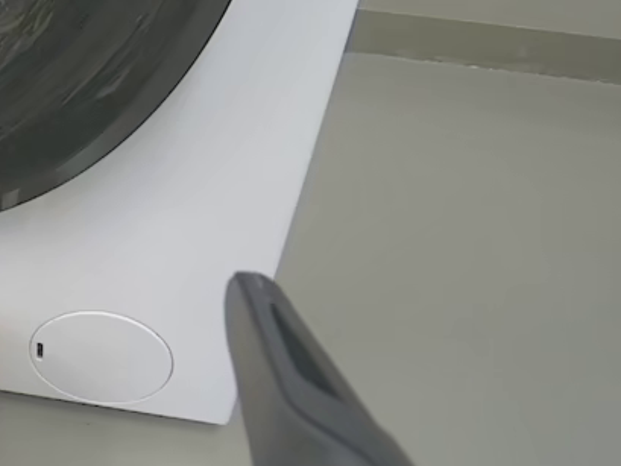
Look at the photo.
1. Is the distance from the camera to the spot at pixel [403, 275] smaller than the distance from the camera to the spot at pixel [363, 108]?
Yes.
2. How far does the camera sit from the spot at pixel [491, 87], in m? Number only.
1.213
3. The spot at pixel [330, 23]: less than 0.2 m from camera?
No.
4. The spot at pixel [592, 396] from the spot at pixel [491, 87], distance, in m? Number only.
0.571
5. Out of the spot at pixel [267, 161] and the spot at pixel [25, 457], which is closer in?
spot at pixel [267, 161]
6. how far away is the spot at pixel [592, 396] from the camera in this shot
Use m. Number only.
0.763
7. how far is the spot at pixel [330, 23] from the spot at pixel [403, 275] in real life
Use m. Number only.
0.471
